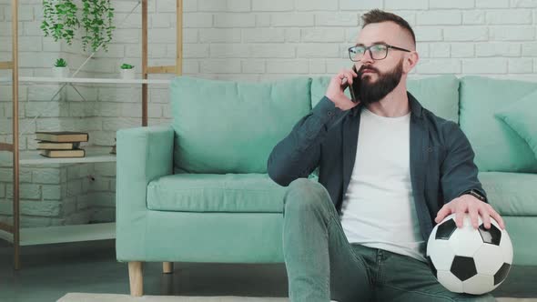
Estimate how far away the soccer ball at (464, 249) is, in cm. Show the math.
Edges: (426, 254), (513, 254)
Real size ≈ 20.6 cm
Size in pixels = 513 − 426 = 87 px
Focal length ≈ 700 px
Depth = focal length × real size ÷ size in pixels = 700 × 20.6 ÷ 87 = 165.7 cm
